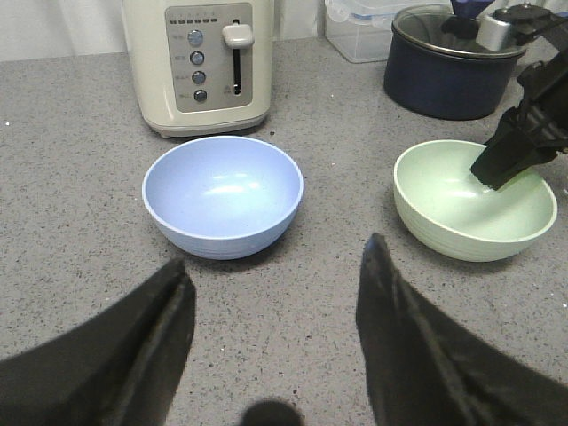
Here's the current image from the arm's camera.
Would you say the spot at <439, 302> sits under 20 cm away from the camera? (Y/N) N
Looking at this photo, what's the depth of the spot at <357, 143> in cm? About 51.5 cm from the camera.
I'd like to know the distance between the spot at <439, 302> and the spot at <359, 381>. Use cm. About 9.8 cm, straight-line.
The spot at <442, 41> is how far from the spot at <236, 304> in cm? They're about 39.4 cm apart.
